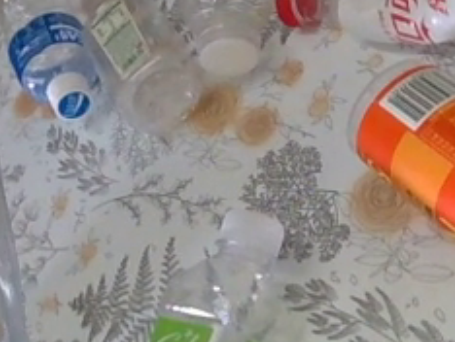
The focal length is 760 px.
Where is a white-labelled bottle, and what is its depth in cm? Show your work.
Position in the image: (142, 55)
Opposite edges: (100, 66), (179, 33)
Size in pixels = sqrt((179 - 100)^2 + (66 - 33)^2) = 86 px
Physical size ≈ 6.0 cm
Distance from the camera = focal length * physical size / size in pixels = 760 * 6.0 / 86 = 53.0 cm
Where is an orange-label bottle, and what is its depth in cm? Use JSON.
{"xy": [454, 148], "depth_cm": 31.5}
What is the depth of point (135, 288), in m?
0.48
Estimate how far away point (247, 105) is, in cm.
49.1
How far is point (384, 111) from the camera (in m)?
0.34
